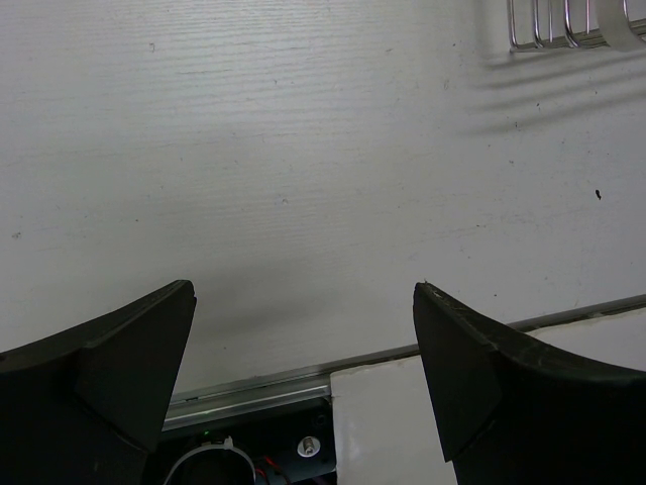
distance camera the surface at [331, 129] 27.2 cm
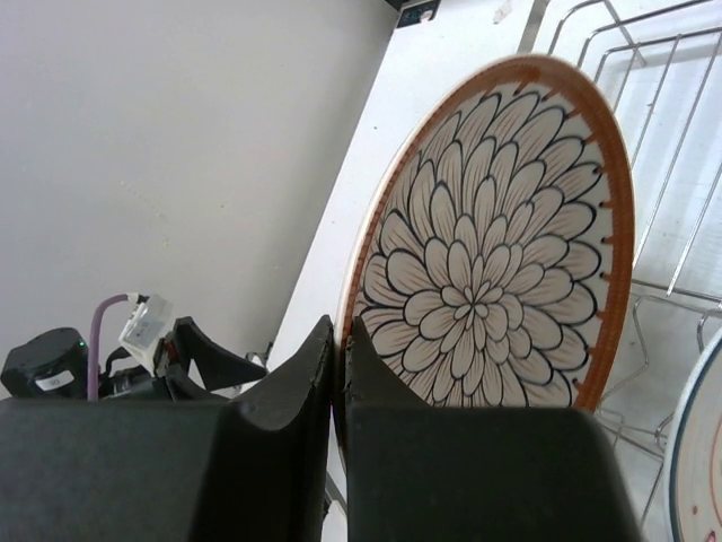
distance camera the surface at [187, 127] 73.5 cm
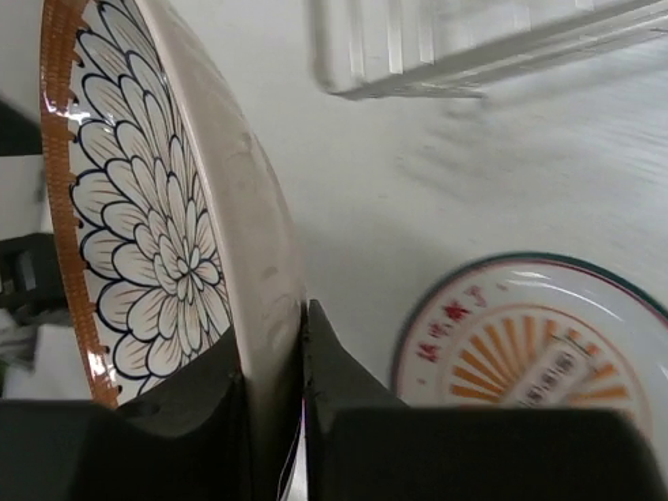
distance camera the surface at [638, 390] 26.1 cm
